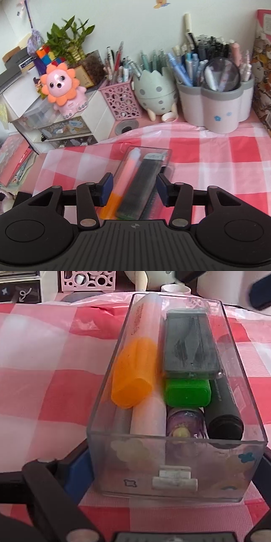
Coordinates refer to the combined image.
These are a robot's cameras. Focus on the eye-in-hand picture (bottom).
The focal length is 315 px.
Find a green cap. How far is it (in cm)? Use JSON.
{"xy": [186, 392], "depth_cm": 15.5}
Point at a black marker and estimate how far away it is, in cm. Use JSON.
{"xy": [226, 413], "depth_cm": 14.5}
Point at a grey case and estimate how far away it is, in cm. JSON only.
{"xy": [191, 346], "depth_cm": 18.2}
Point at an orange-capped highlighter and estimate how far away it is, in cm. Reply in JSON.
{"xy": [136, 375], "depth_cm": 14.7}
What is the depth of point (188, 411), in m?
0.15
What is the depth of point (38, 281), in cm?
25.2
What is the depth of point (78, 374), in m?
0.21
